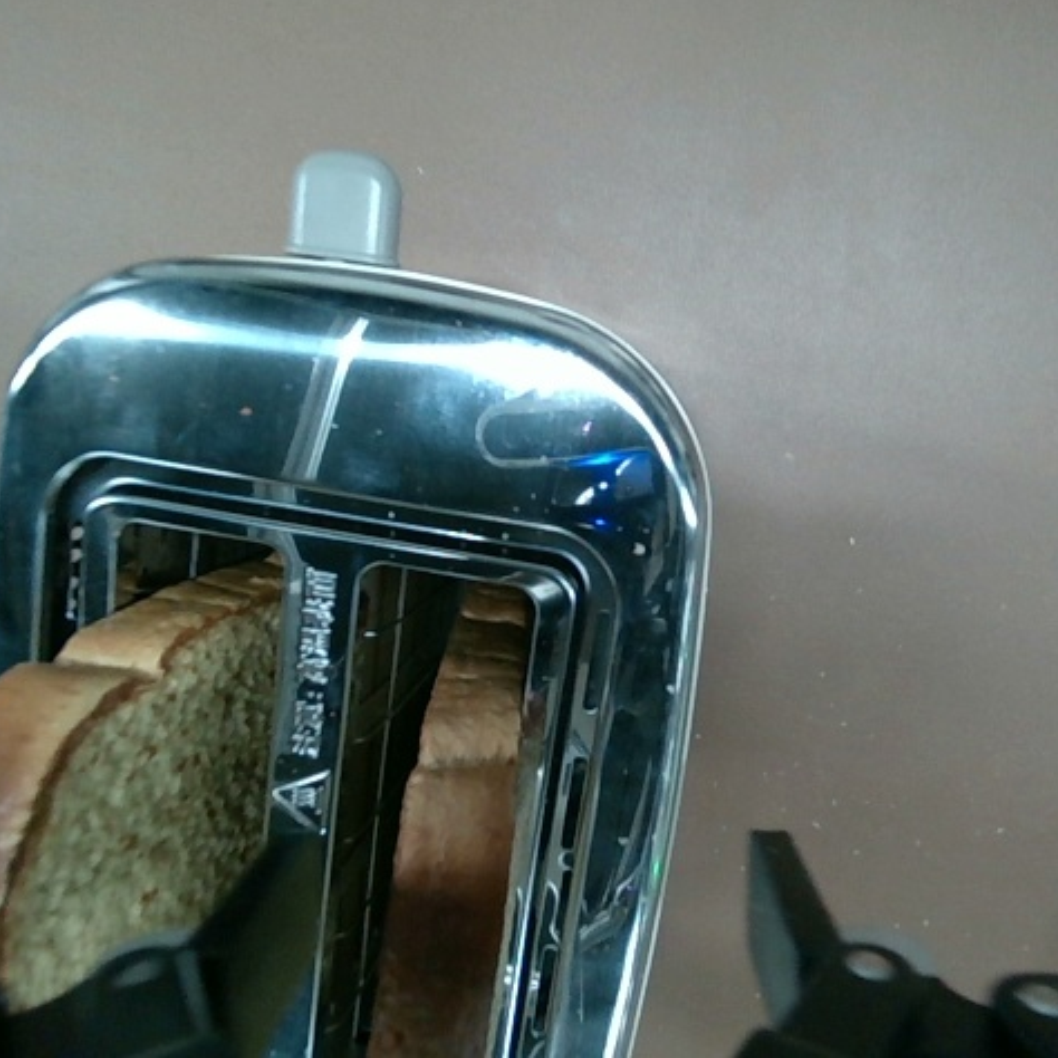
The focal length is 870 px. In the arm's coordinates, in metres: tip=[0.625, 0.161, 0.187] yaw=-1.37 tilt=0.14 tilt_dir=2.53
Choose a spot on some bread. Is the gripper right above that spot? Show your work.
Bread: pixel (92, 811)
Where the gripper would land: (533, 858)
Error right in the picture ≈ -0.079 m
Error up in the picture ≈ 0.014 m
Picture right, in the arm's axes = (cos(yaw), sin(yaw)) = (cos(-1.37), sin(-1.37)) = (0.199, -0.980)
Picture up, in the arm's axes = (-sin(yaw), cos(yaw)) = (0.980, 0.199)
Move = error right * picture right + error up * picture up = -0.079 * (0.199, -0.980) + 0.014 * (0.980, 0.199) = (-0.002, 0.080) m
Target = tip + move = (0.625, 0.161) + (-0.002, 0.080) = (0.623, 0.241) m
Length of the move = sqrt((-0.002)^2 + 0.080^2) = 0.080 m
Lined up (within 0.02 m)? 0.080 >= 0.02, so no
